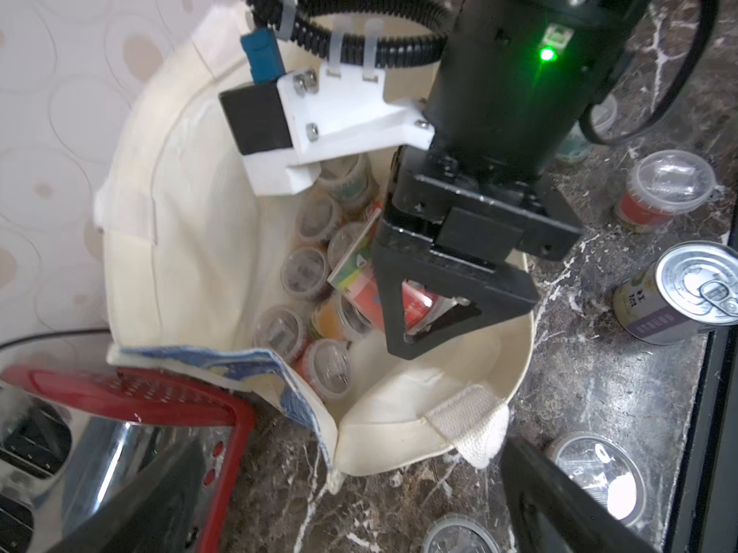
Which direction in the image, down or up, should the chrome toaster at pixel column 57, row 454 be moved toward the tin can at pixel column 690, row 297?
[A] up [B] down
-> A
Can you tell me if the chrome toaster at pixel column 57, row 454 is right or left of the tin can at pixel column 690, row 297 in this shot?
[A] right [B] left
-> B
